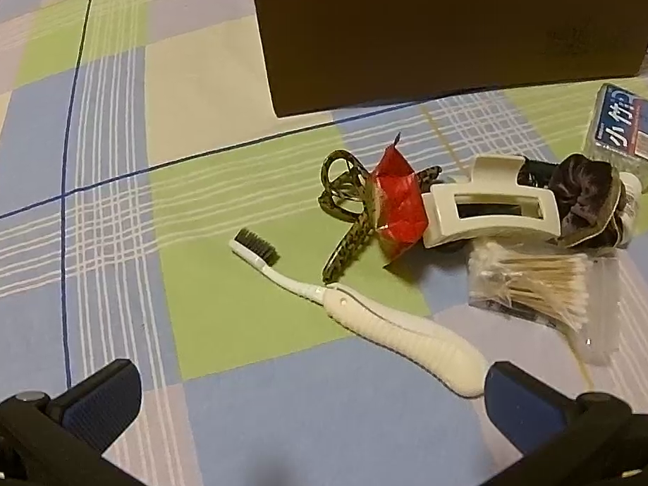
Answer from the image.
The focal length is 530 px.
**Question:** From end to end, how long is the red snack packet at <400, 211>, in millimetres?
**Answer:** 53 millimetres

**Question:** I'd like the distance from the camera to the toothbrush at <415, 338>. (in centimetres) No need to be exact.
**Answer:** 28 centimetres

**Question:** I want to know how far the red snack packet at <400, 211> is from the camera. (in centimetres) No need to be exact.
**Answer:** 29 centimetres

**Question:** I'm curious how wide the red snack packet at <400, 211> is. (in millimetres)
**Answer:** 27 millimetres

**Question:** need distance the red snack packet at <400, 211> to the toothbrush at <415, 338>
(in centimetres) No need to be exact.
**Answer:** 7 centimetres

